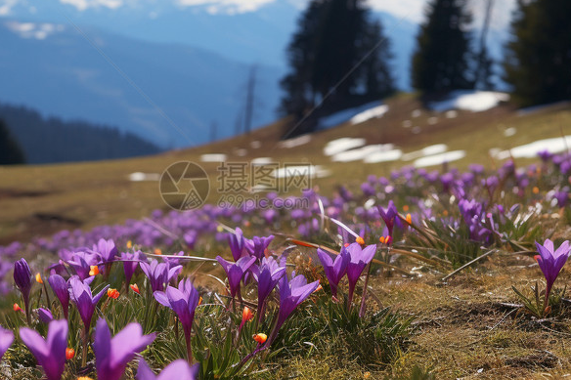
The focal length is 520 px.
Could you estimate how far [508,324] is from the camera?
2678 millimetres

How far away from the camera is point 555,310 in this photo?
2741mm

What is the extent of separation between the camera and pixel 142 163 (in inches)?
1714

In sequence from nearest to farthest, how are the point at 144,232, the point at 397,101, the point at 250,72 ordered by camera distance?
the point at 144,232
the point at 397,101
the point at 250,72

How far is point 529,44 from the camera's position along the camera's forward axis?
4000cm

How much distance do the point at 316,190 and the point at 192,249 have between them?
2.99 meters

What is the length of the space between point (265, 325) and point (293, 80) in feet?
203

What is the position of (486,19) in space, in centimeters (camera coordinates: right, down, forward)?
(2406, -2066, 6580)

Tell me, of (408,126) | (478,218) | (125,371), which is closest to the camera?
(125,371)

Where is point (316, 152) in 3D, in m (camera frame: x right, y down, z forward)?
(2.30, -2.85, 40.52)

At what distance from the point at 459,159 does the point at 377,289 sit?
21628mm

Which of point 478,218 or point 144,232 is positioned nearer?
point 478,218

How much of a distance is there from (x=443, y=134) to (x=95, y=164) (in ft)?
91.5

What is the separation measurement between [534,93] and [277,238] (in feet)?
134

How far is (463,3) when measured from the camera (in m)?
54.9

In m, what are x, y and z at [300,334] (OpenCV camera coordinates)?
(0.07, 0.71, 2.60)

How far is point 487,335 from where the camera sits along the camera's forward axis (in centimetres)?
257

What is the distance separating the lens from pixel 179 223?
8192mm

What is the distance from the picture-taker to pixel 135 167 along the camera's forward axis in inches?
1565

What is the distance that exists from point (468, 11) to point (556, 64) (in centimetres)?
1944

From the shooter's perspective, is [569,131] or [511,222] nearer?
[511,222]

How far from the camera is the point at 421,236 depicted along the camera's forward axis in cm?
398

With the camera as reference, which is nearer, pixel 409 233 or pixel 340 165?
pixel 409 233
